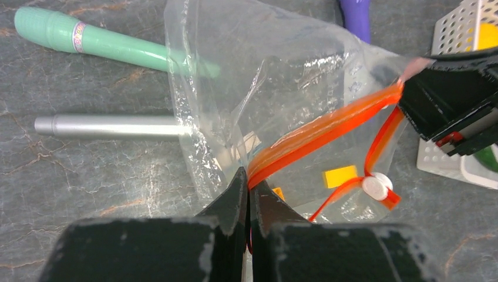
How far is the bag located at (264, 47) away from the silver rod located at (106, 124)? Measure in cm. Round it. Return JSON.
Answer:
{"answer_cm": 24}
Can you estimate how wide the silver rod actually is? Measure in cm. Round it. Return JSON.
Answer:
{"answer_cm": 3}
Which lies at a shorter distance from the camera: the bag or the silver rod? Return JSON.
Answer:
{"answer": "silver rod"}
